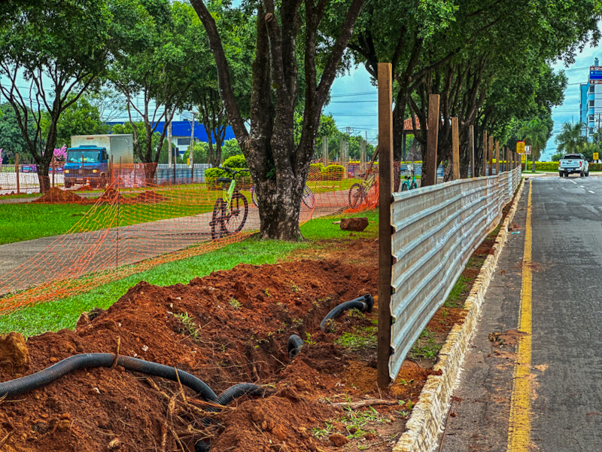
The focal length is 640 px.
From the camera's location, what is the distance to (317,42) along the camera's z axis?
21094mm

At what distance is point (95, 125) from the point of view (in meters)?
70.4

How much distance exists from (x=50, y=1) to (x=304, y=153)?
8.53 meters

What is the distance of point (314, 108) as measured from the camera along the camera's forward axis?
41.6ft

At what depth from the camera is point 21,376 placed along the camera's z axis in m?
3.47

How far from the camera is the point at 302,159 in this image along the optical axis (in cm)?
1272

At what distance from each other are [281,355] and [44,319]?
2277 mm

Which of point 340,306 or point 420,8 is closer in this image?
point 340,306

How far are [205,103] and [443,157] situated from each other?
16.7m

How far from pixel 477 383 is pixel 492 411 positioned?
2.06 ft

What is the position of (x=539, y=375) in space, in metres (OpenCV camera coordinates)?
(1.99, 1.25, 5.35)

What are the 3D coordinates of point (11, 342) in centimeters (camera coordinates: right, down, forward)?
(-157, 63, 348)

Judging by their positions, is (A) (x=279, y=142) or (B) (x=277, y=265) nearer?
(B) (x=277, y=265)

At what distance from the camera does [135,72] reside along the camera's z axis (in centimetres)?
3488

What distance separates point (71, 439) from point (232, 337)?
2.48m

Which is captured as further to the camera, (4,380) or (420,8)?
(420,8)

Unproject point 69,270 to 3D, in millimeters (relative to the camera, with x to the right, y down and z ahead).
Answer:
(-3335, 645, 9250)

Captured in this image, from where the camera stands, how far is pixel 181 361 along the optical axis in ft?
15.0

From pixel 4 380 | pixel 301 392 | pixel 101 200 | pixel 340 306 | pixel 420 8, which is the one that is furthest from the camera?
pixel 420 8

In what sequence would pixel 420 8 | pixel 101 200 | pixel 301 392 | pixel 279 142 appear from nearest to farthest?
1. pixel 301 392
2. pixel 101 200
3. pixel 279 142
4. pixel 420 8

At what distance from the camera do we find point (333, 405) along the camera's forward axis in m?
4.12

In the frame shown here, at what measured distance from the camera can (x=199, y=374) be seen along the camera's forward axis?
4594mm

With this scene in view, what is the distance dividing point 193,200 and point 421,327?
17.8 m
